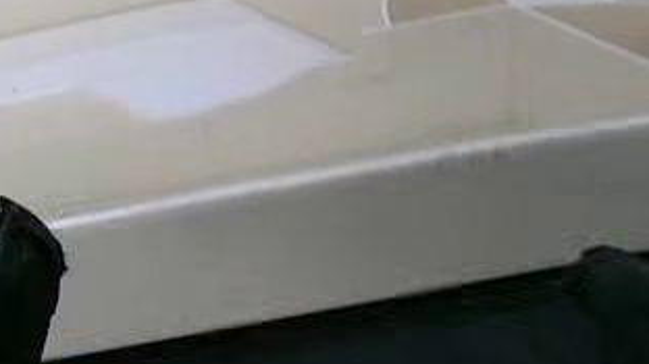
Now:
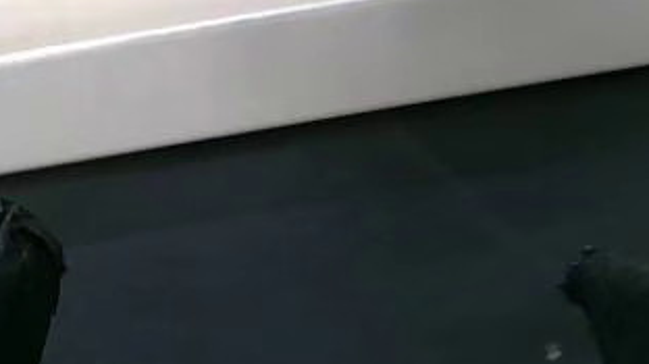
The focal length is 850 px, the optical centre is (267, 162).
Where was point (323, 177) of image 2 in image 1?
out of view
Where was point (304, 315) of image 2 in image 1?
out of view
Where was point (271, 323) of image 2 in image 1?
out of view
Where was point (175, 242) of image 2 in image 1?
out of view
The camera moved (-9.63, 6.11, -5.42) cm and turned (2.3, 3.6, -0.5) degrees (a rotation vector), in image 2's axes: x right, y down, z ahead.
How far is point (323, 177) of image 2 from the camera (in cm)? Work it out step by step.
Match in image 1: out of view, so can't triangulate
Depth by eye ≈ 18.9 cm
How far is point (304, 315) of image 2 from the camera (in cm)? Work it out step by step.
Match in image 1: out of view, so can't triangulate
Depth by eye ≈ 15.7 cm
